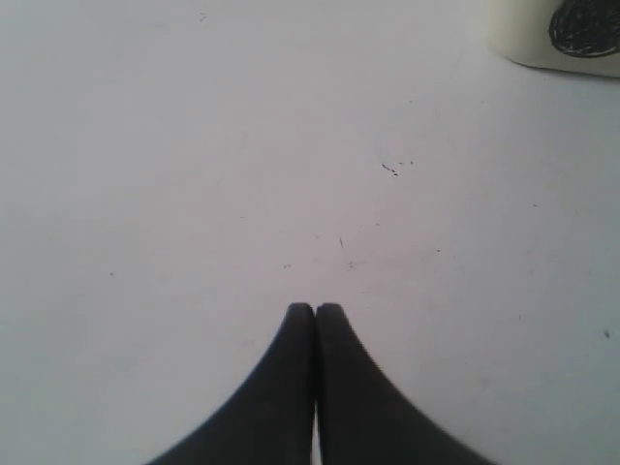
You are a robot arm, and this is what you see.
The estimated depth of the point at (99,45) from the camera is 42.1 cm.
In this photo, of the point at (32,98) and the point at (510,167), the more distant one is the point at (32,98).
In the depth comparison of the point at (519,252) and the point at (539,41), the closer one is the point at (519,252).
